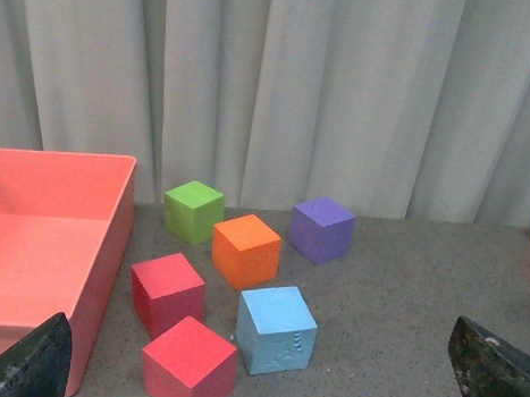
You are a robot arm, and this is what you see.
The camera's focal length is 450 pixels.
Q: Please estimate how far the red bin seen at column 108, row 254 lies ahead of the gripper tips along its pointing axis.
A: 33.8 centimetres
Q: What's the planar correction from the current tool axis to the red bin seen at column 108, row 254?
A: left: 12.2 centimetres; down: 17.8 centimetres
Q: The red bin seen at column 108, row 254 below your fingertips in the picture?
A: no
